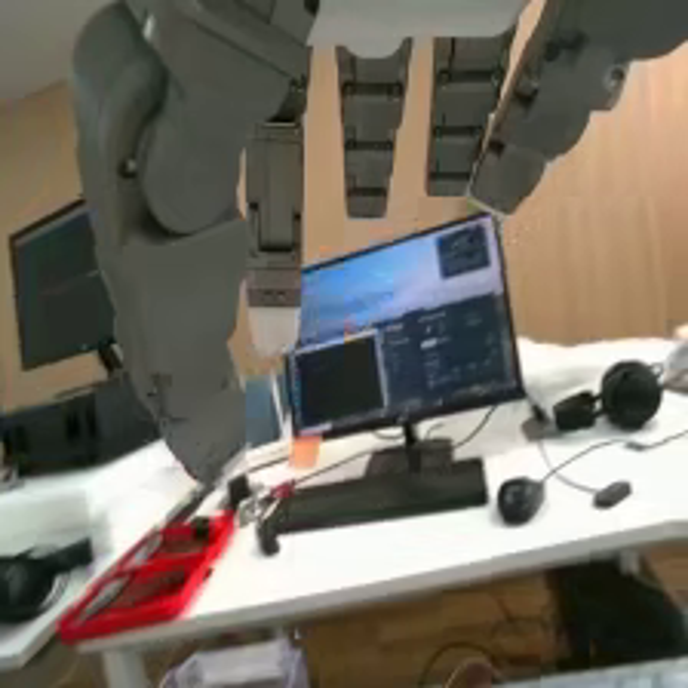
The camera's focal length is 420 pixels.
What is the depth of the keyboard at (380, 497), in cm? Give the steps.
True size ~ 42.6 cm
Edges: (271, 516), (483, 481)
Size in pixels = sqrt((483 - 271)**2 + (516 - 481)**2) = 215 px
Distance = focal length * true size / size in pixels = 420 * 42.6 / 215 = 83.2 cm
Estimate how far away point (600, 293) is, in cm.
240.0
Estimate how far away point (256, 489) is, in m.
1.043
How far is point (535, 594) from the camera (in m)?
1.699
